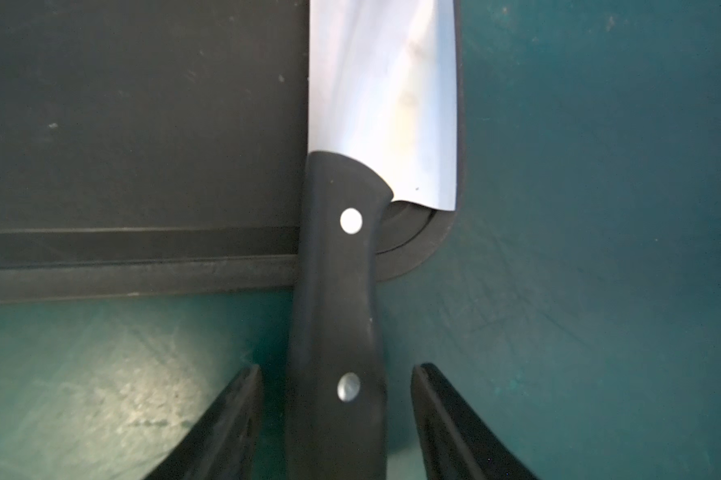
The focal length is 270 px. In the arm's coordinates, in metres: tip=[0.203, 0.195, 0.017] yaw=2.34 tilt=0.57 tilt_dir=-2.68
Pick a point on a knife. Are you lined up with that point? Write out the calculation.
Knife: pixel (383, 80)
Where the gripper would land: (331, 391)
Error right in the picture ~ 0.019 m
Error up in the picture ~ 0.107 m
Picture right, in the arm's axes = (cos(yaw), sin(yaw)) = (cos(2.34), sin(2.34)) = (-0.696, 0.718)
Picture up, in the arm's axes = (-sin(yaw), cos(yaw)) = (-0.718, -0.696)
Move = error right * picture right + error up * picture up = 0.019 * (-0.696, 0.718) + 0.107 * (-0.718, -0.696) = (-0.090, -0.061) m
New position = tip + move = (0.203, 0.195) + (-0.090, -0.061) = (0.113, 0.134) m
Length of the move = sqrt((-0.090)**2 + (-0.061)**2) = 0.109 m
Lined up (within 0.02 m)? 0.109 >= 0.02, so no
